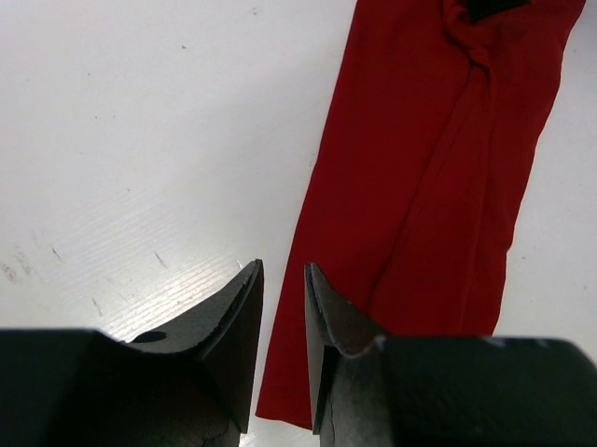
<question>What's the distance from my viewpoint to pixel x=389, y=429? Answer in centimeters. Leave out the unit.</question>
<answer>3.7</answer>
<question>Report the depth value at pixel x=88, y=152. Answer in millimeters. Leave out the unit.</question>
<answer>331</answer>
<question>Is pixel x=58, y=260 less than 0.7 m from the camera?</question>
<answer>Yes.</answer>
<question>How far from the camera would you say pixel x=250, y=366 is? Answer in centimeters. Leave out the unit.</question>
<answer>12.3</answer>
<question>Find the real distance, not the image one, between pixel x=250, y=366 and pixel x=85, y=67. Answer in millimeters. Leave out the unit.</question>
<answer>351</answer>
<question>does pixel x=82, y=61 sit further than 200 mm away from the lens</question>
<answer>Yes.</answer>
